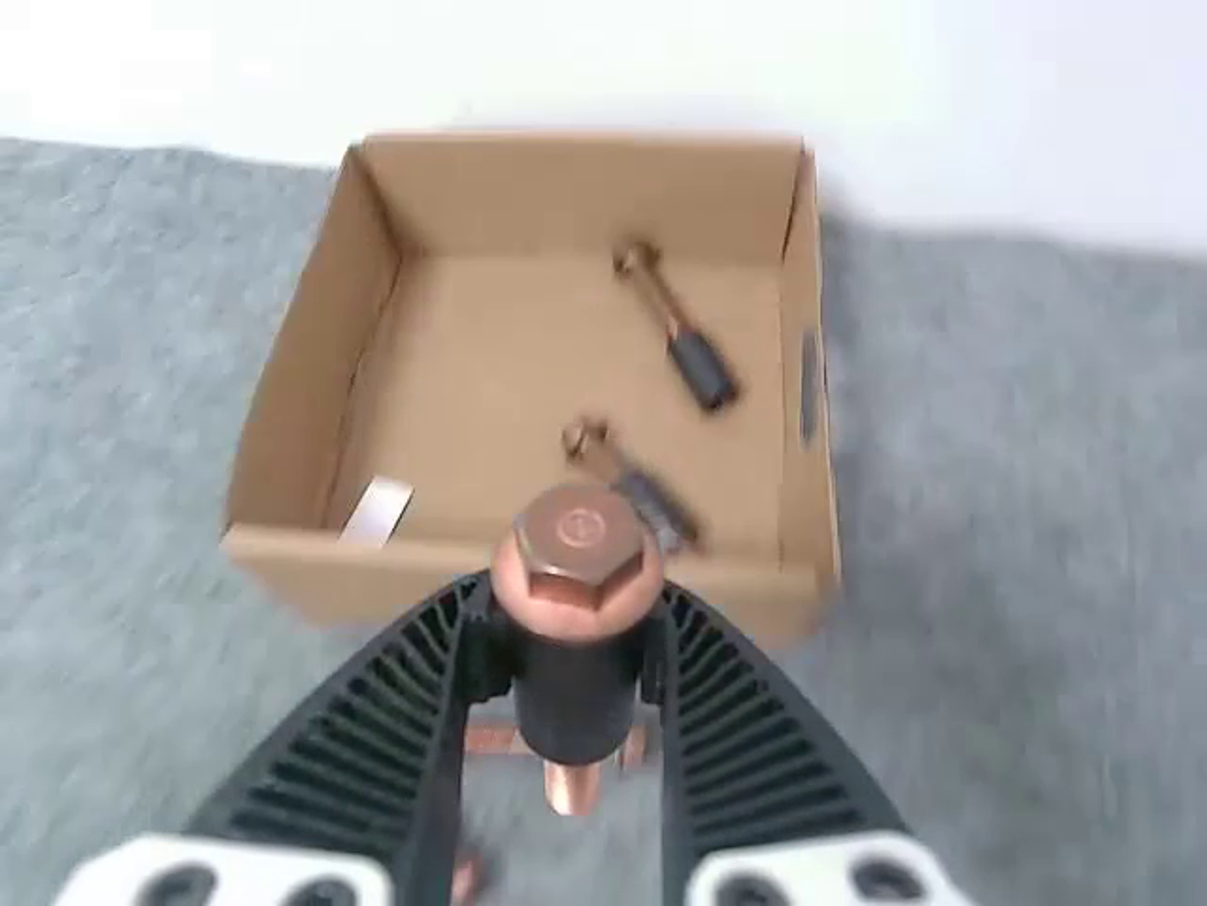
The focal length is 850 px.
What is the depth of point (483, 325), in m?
0.385
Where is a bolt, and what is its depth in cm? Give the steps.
Position in the image: (579, 536)
Edge pixels: (517, 546), (644, 546)
Apparent span = 644 - 517 = 127 px
Real span ≈ 1.6 cm
Distance = focal length * real span / apparent span = 850 * 1.6 / 127 = 10.7 cm
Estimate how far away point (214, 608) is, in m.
0.323
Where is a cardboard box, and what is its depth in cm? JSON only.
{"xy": [462, 319], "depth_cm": 38.7}
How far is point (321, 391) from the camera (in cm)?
33.4
